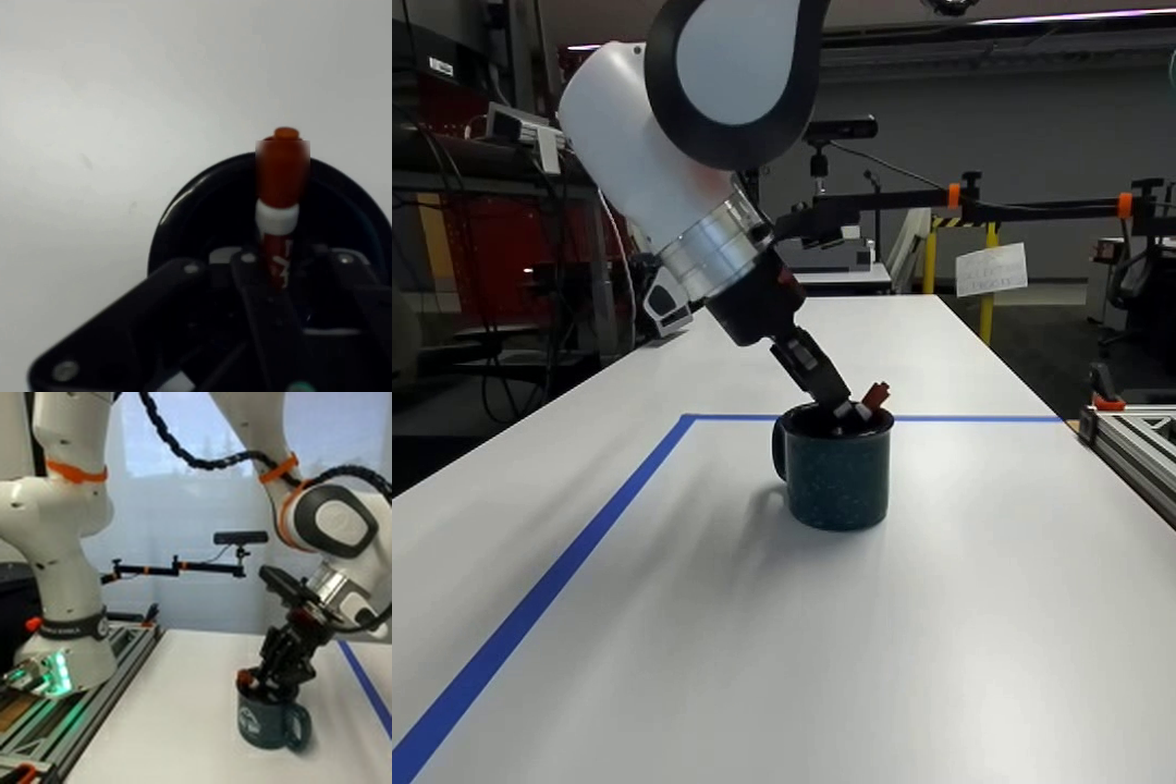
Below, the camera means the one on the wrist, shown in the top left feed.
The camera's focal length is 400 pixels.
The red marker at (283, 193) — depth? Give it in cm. about 15.2 cm
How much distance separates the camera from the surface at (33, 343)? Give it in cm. about 23.7 cm
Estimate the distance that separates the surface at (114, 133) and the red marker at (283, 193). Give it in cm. about 15.6 cm
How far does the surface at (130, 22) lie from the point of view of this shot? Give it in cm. about 29.6 cm
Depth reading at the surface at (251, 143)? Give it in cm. about 27.4 cm
